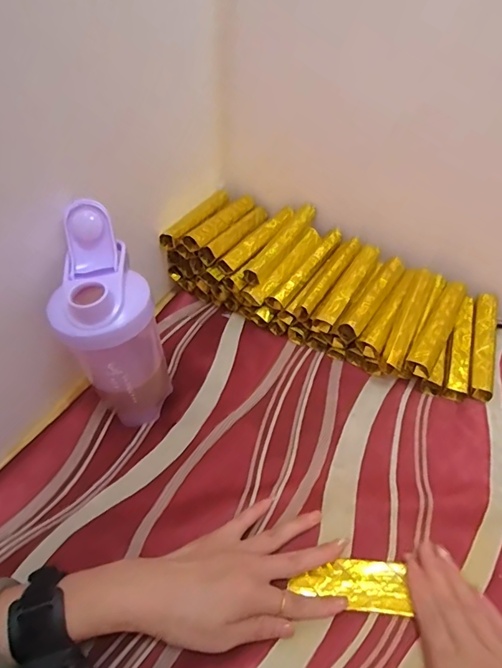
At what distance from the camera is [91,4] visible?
14.15 inches

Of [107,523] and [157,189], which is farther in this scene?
[157,189]

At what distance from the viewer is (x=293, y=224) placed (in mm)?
563

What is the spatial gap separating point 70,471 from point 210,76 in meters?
0.453

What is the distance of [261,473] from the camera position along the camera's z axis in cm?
42.4

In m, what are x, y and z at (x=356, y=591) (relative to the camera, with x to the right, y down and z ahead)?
(0.082, 0.201, 0.351)

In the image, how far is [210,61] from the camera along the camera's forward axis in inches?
19.76

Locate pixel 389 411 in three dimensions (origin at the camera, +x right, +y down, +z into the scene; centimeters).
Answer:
(14.3, 8.0, 46.6)

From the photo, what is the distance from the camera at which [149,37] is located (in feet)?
1.425

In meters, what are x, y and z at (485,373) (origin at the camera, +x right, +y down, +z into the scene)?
(0.242, 0.041, 0.465)

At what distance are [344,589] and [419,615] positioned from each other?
0.056m

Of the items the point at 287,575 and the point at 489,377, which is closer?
the point at 287,575

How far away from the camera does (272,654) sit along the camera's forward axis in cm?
32.9

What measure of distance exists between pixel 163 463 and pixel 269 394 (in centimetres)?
13.1

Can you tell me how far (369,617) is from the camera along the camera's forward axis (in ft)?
1.128

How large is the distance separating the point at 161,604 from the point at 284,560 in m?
0.100

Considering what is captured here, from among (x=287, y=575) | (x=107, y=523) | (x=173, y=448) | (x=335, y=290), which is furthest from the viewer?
(x=335, y=290)

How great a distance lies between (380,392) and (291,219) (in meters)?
0.239

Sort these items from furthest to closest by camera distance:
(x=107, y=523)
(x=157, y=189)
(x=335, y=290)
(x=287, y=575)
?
(x=157, y=189) > (x=335, y=290) > (x=107, y=523) > (x=287, y=575)

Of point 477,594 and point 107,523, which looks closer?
point 477,594

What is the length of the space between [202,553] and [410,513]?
18.0 centimetres

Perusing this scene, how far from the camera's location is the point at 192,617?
31.5 cm

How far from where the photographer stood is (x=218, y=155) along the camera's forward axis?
594mm
